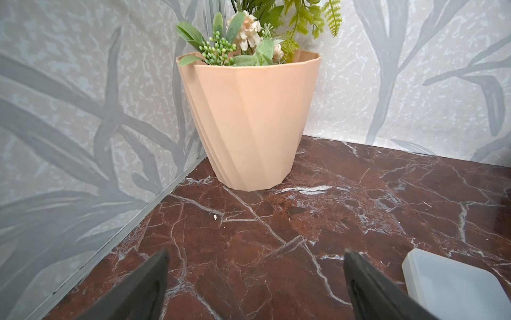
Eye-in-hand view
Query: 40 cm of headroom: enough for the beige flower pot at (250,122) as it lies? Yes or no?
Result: Yes.
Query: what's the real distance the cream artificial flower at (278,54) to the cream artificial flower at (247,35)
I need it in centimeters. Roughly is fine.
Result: 4 cm.
